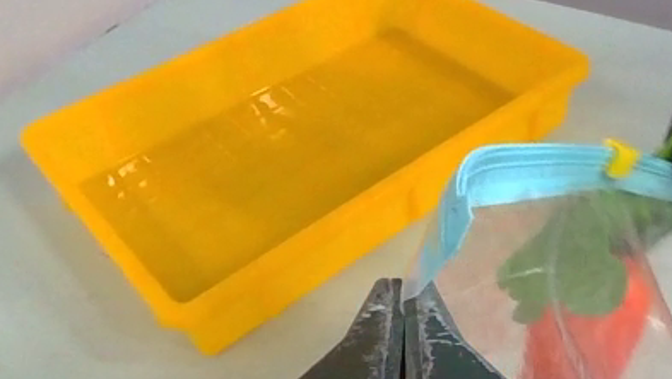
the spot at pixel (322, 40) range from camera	0.693 meters
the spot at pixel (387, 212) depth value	0.503 meters
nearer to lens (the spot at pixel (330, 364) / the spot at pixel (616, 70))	The spot at pixel (330, 364)
